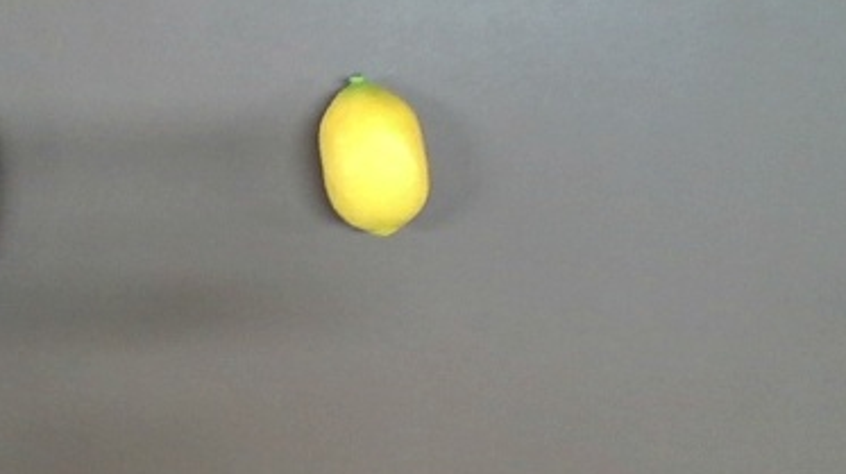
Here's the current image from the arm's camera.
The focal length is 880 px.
### From the image, estimate how long the lemon really is. I need it in cm. Return JSON.
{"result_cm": 9.3}

### How wide is the lemon, so I know how far to open the claw in cm? Return JSON.
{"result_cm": 5.5}

